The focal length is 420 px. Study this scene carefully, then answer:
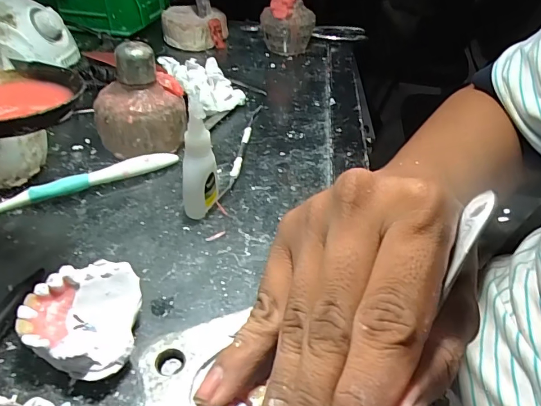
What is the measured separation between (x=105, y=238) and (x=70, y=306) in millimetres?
69

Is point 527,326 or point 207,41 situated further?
point 207,41

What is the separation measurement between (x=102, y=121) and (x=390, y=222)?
0.895 feet

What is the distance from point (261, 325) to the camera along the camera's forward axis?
167 mm

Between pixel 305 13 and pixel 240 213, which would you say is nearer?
pixel 240 213

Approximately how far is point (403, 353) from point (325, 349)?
0.025 meters

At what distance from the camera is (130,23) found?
0.587 metres

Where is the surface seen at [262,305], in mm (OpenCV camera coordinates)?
(-3, 42, 171)

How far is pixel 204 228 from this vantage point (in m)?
0.296

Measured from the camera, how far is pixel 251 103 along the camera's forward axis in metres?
0.458

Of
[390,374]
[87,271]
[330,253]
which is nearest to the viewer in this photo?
[390,374]

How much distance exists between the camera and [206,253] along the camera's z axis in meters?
0.277

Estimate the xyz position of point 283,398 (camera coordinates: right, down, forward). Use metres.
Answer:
(0.005, 0.069, 0.147)

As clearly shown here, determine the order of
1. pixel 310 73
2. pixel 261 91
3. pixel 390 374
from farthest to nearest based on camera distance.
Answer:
pixel 310 73 > pixel 261 91 > pixel 390 374

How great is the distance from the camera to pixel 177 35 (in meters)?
0.555

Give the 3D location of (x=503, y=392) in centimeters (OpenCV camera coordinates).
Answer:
(13.6, 11.1, 24.4)

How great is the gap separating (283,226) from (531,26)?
2.832 metres

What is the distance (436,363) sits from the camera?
0.139 metres

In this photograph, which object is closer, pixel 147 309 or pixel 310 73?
pixel 147 309

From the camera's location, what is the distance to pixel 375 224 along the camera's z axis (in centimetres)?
15.3

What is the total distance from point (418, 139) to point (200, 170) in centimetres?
16.4

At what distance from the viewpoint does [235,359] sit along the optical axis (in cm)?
15.9
